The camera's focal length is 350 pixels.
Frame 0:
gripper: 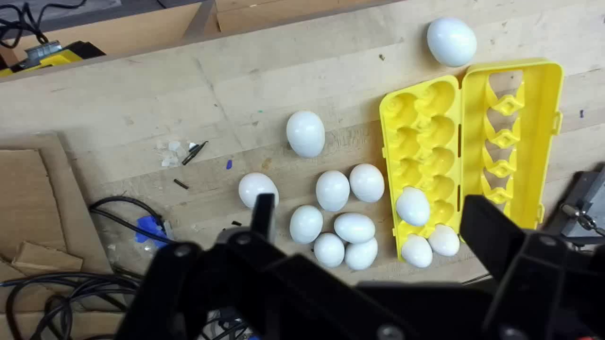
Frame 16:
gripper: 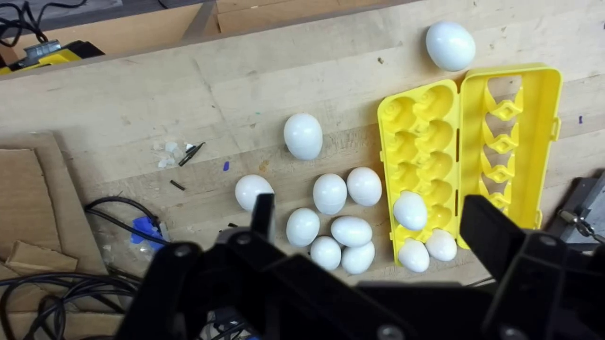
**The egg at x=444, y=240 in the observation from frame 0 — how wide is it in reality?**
Roughly 4.6 cm.

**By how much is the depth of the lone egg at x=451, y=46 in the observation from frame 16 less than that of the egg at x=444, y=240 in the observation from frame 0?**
14.4 cm.

